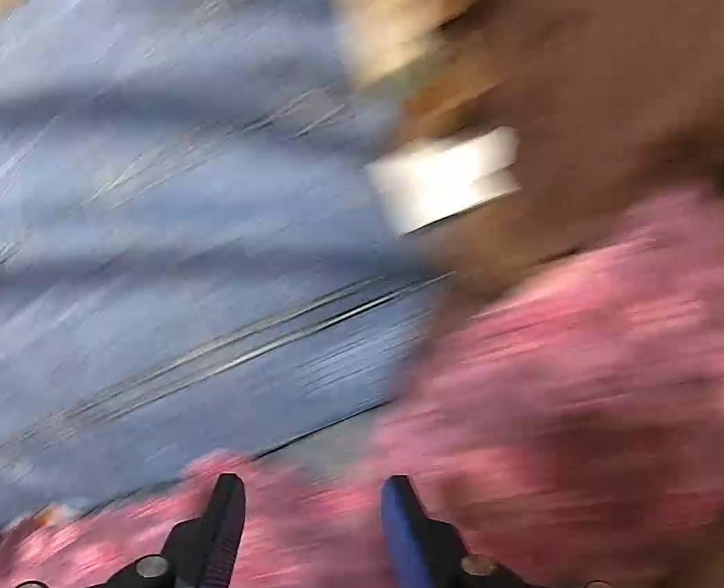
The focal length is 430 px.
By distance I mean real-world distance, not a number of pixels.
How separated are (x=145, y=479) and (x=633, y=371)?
0.36 m

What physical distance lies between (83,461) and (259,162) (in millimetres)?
291

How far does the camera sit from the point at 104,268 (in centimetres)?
26.4

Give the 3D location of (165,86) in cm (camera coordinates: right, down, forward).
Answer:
(-13.0, -15.3, 25.5)

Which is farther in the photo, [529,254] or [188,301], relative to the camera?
[188,301]

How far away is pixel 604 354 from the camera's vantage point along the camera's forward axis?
14.1 centimetres

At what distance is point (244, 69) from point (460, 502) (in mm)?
289

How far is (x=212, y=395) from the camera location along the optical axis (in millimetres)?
292

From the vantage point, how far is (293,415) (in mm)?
301

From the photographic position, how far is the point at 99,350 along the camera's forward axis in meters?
0.28

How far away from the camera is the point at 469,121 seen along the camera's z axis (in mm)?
213

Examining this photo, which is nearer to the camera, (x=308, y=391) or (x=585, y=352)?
(x=585, y=352)

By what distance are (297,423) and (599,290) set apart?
230mm

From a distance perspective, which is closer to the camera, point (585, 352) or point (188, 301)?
point (585, 352)

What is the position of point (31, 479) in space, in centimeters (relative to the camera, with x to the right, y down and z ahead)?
(-31.8, 16.8, 29.3)

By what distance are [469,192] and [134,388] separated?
0.876 ft

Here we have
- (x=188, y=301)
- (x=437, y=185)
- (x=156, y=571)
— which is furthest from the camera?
(x=188, y=301)

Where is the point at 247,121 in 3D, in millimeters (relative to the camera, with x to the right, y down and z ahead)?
(-73, -120, 269)

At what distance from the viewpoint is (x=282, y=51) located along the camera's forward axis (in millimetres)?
265

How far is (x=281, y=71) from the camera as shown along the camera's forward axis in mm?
268

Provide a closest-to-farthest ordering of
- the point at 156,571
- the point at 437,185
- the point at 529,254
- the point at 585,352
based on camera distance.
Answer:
the point at 156,571, the point at 585,352, the point at 529,254, the point at 437,185

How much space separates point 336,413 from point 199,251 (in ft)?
0.49

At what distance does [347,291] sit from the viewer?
0.29 metres
